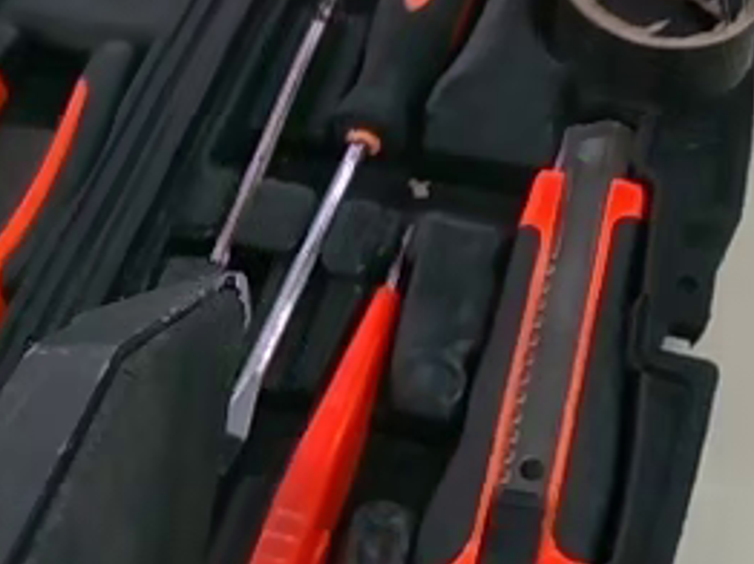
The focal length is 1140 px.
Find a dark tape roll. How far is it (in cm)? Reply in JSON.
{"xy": [643, 35], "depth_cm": 28.7}
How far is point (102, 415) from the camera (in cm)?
7.2
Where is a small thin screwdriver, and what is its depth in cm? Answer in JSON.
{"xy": [329, 1], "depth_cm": 31.7}
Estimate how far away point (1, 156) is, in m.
0.29
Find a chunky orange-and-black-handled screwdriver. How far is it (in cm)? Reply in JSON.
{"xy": [510, 539], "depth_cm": 23.1}
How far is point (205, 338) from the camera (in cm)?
9.2
